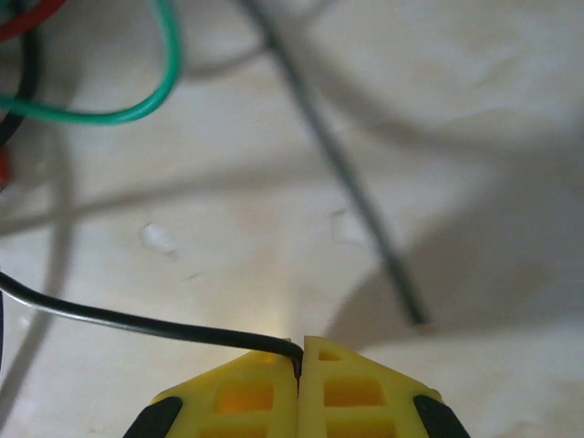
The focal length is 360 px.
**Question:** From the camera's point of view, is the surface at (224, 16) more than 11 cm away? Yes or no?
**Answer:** no

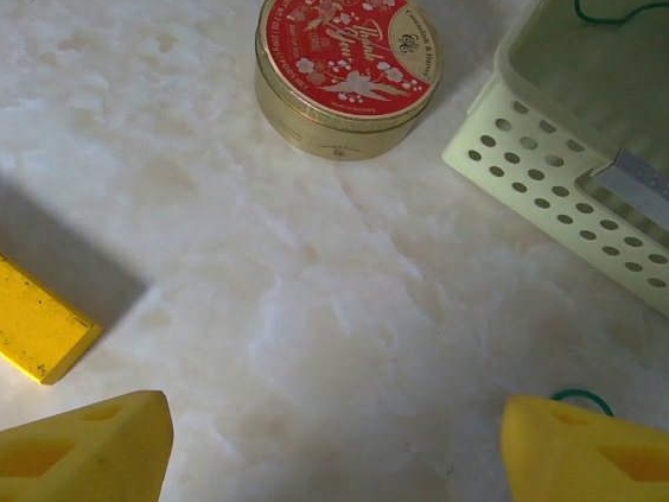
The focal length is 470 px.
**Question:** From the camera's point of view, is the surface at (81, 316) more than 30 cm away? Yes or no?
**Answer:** no

